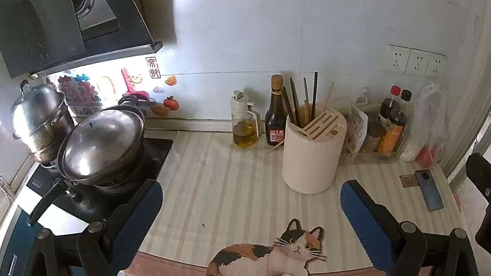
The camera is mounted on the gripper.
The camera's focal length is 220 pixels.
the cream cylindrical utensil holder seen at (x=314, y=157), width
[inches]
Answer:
5.5 inches
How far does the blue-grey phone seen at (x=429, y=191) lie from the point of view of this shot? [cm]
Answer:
About 48.8 centimetres from the camera.
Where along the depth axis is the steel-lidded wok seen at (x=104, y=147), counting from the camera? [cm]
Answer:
52.2 centimetres from the camera.
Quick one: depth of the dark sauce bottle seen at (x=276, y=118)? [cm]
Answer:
Roughly 63.8 centimetres from the viewpoint.
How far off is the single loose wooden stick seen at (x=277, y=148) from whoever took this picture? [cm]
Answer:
Roughly 70.1 centimetres from the viewpoint.
